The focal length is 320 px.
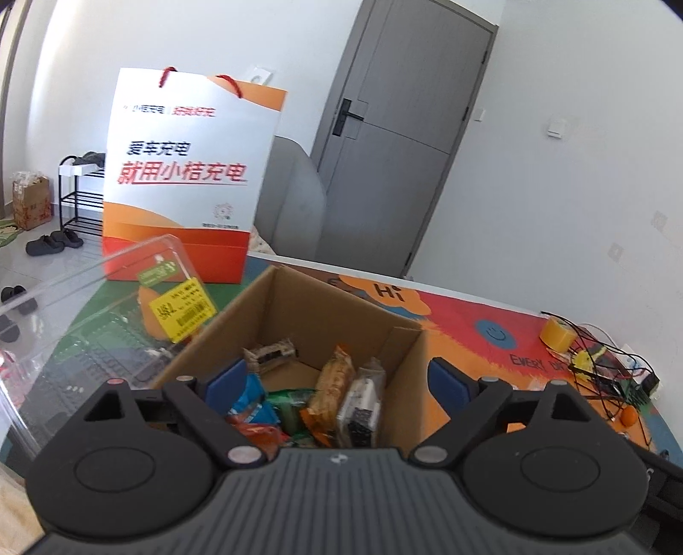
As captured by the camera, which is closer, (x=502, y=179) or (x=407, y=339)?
(x=407, y=339)

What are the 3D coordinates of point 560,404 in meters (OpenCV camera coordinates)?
(0.071, 0.038, 0.078)

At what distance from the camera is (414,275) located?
7.080 ft

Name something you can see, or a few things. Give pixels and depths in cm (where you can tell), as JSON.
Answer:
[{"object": "clear plastic container", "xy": [86, 308]}, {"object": "cardboard box", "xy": [299, 308], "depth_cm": 30.5}]

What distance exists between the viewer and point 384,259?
87.41 inches

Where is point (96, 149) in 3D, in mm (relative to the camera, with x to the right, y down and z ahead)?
(-1569, -891, 1471)

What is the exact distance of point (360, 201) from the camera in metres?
1.98

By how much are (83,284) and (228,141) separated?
226 millimetres

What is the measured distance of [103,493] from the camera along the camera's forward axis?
0.125 feet

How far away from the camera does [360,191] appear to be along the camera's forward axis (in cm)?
194.0

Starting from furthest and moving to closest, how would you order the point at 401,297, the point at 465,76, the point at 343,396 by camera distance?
the point at 465,76
the point at 401,297
the point at 343,396

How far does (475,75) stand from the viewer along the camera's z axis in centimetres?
158.7

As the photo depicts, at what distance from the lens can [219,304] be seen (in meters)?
0.39

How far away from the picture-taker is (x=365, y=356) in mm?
308

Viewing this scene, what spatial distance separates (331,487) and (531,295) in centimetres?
132.4

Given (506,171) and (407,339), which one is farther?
(506,171)

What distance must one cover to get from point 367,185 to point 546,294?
1.27 metres

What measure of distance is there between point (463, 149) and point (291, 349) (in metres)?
1.93
